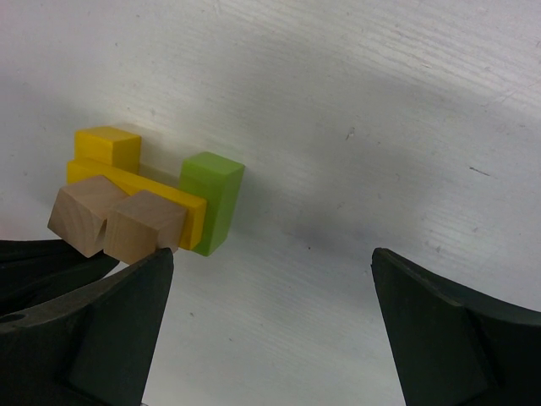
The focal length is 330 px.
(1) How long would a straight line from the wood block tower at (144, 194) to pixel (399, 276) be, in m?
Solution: 0.115 metres
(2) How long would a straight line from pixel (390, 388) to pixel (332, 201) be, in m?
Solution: 0.126 metres
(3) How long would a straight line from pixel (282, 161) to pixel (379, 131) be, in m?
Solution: 0.050 metres
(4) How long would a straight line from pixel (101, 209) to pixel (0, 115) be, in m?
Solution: 0.133 metres
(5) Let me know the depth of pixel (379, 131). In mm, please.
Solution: 159 millimetres
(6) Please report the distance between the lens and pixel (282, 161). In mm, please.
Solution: 176 millimetres
